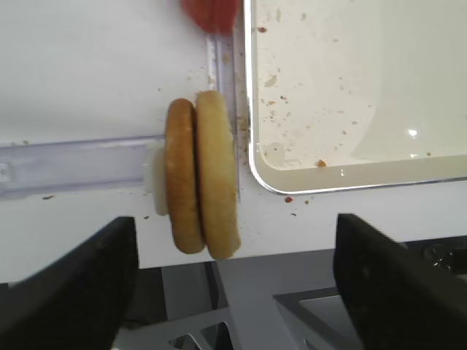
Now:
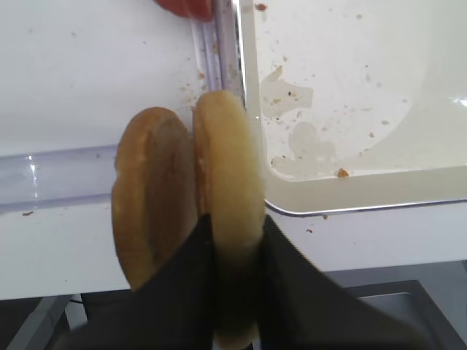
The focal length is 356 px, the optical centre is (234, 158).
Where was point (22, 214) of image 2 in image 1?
[43, 198]
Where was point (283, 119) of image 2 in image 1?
[276, 118]
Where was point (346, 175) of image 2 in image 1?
[324, 165]
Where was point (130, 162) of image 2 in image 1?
[179, 131]
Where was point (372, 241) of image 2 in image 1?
hidden
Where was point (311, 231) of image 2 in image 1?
[295, 214]
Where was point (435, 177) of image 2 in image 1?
[392, 167]
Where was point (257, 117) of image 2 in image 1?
[256, 116]
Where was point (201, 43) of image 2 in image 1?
[213, 55]
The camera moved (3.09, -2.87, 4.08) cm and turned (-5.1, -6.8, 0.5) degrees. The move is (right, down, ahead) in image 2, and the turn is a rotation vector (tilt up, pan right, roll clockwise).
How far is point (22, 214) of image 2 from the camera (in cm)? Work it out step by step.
In image 1: (43, 198)
Lens distortion: small
Without the rotation = (43, 198) rotated by (5.1, 6.8, -0.5) degrees = (96, 166)
Shift in x = 96 − 22 = 74 px
Pixels from centre = 96 − 234 = -138 px
Depth = (focal length × move right − pixels from centre × move ahead) / shift = (356 × 3.09 − (-138) × 4.08) / 74 = (1100.04 − (-563.04)) / 74 = 1663.08 / 74 = 22.5 cm
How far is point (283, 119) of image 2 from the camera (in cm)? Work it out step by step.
In image 1: (276, 118)
Lens distortion: small
Without the rotation = (276, 118) rotated by (5.1, 6.8, -0.5) degrees = (320, 84)
Shift in x = 320 − 283 = 37 px
Pixels from centre = 320 − 234 = 86 px
Depth = (focal length × move right − pixels from centre × move ahead) / shift = (356 × 3.09 − 86 × 4.08) / 37 = (1100.04 − 350.88) / 37 = 749.16 / 37 = 20.2 cm
